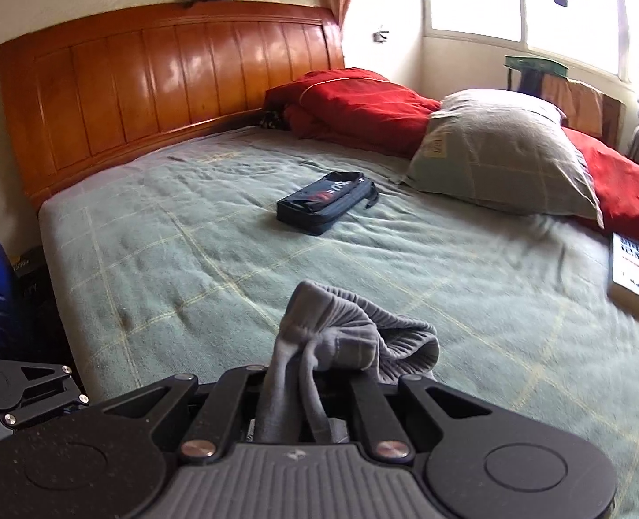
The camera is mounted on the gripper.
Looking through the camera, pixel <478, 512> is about 3.7 centimetres away.
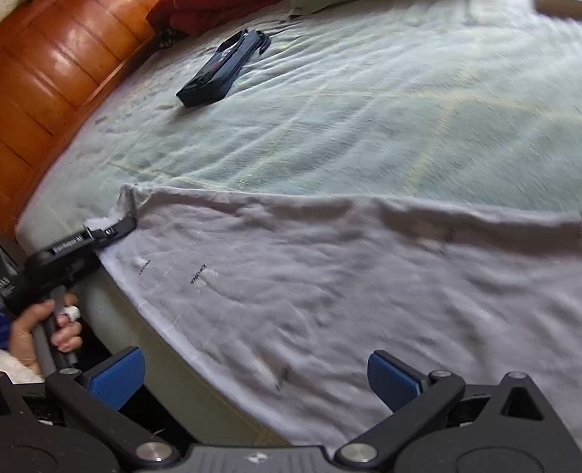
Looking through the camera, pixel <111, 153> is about 58.6 centimetres away.
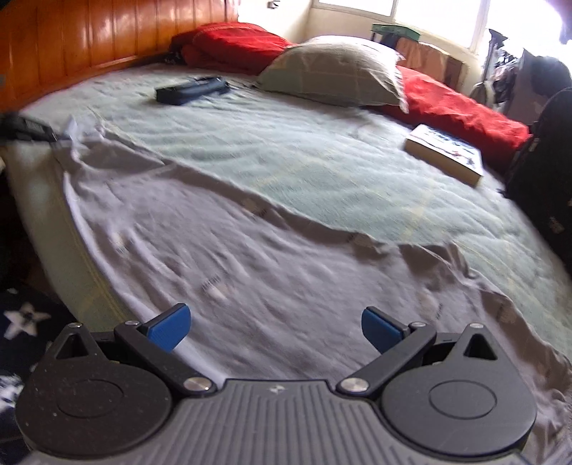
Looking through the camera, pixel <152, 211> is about 23.1 centimetres away.
